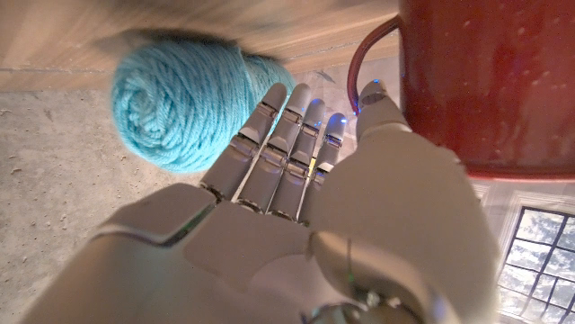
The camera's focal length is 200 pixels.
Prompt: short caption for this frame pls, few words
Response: Robot hand between blue yarn and red mug

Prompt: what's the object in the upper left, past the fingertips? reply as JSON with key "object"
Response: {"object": "ball of yarn"}

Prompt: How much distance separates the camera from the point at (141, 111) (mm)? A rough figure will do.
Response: 136 mm from the camera.

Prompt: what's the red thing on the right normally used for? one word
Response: Drinking

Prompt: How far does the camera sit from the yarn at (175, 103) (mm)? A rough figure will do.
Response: Around 135 mm.

